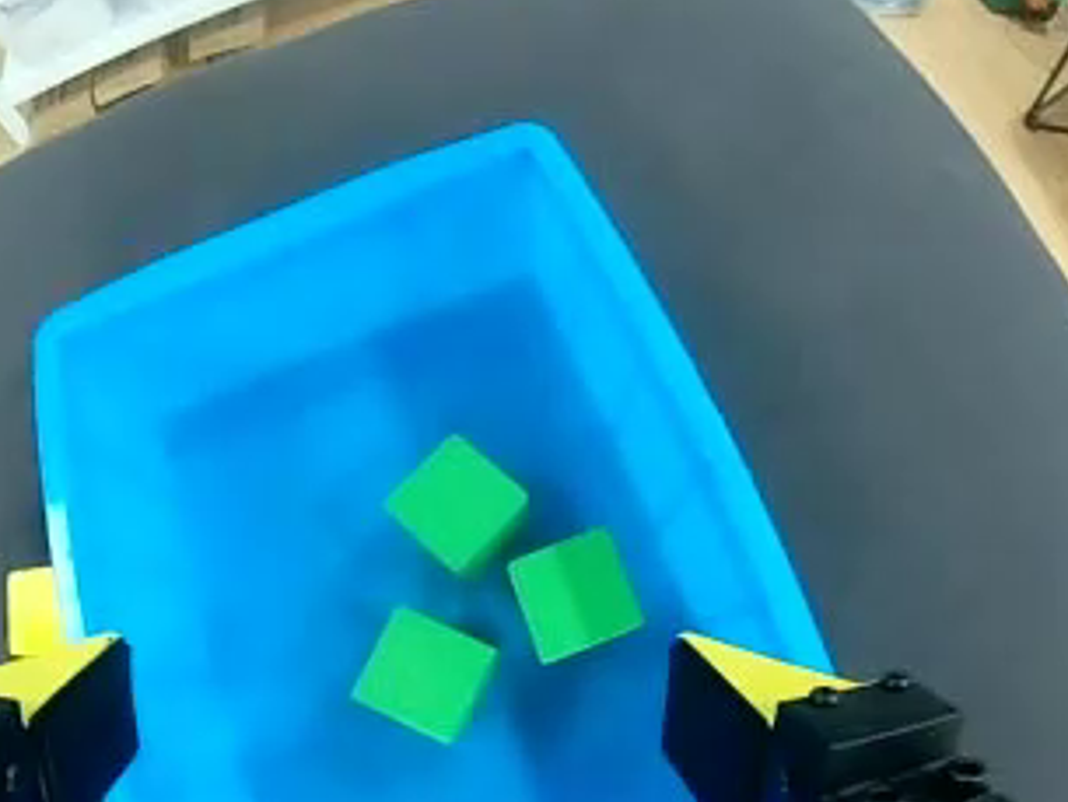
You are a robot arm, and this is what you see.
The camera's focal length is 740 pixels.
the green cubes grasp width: 3.2 centimetres
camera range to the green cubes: 20.3 centimetres
